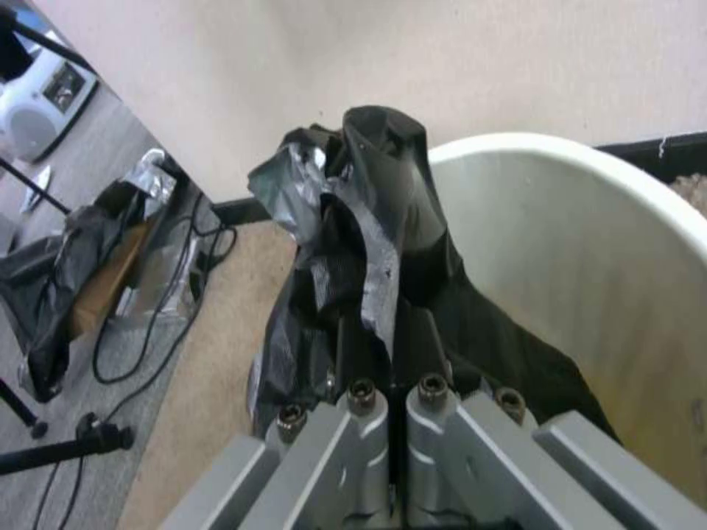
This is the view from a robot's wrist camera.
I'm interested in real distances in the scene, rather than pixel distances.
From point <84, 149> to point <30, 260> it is 108.2 centimetres.
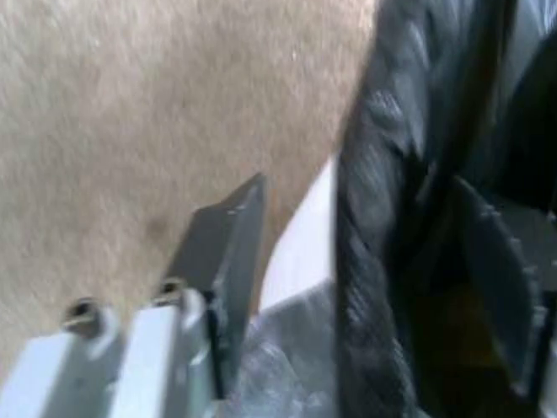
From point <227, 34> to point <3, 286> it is 23.4 centimetres.
